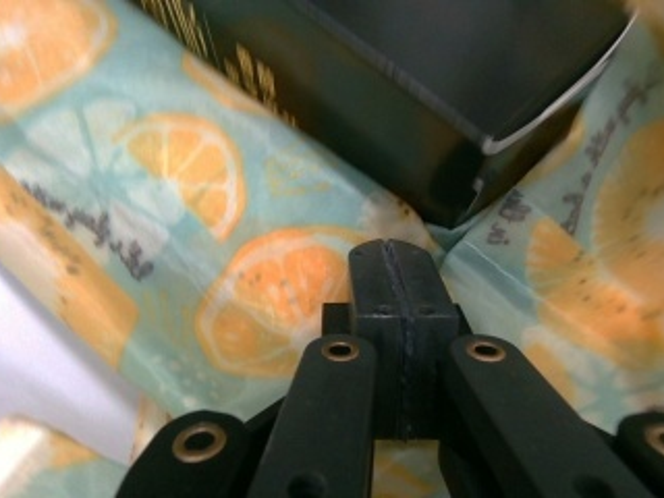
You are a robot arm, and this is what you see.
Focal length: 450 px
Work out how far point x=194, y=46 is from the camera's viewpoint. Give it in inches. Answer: 4.8 inches
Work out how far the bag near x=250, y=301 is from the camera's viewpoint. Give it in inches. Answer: 3.9 inches
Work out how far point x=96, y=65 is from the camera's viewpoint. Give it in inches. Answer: 4.5 inches
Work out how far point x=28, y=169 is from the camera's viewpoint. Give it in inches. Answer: 3.7 inches
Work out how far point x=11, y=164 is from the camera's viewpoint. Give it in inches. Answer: 3.7 inches
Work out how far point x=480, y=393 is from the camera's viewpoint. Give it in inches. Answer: 2.4 inches
